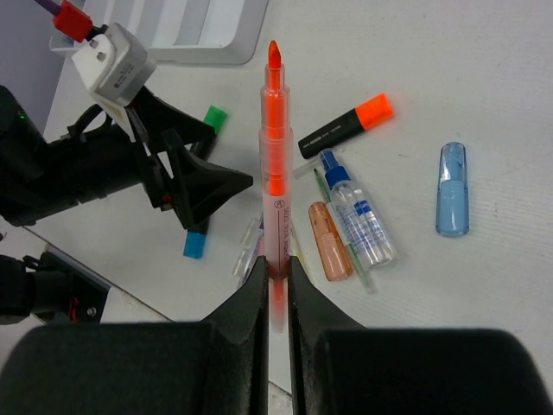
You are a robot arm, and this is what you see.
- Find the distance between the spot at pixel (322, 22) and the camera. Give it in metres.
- 0.401 m
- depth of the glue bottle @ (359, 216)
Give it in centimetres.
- 33.0 cm
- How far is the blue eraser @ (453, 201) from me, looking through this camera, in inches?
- 11.8 in
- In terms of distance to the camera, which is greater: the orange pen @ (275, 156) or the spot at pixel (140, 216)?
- the spot at pixel (140, 216)
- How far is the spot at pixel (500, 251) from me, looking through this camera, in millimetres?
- 289 mm
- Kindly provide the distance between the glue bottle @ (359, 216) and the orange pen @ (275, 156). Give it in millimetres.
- 242 mm
